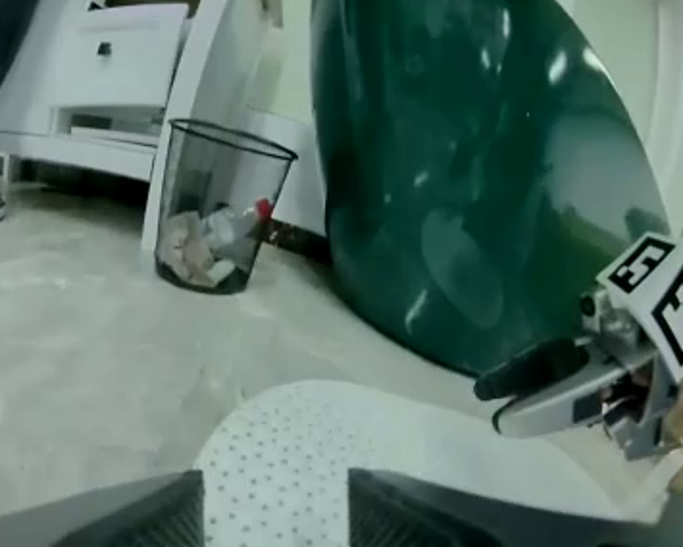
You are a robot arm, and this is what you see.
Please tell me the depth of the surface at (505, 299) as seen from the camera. 18.9 inches
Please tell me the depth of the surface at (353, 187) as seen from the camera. 20.7 inches
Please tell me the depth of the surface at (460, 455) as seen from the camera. 12.0 inches
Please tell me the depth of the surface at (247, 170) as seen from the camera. 17.3 inches
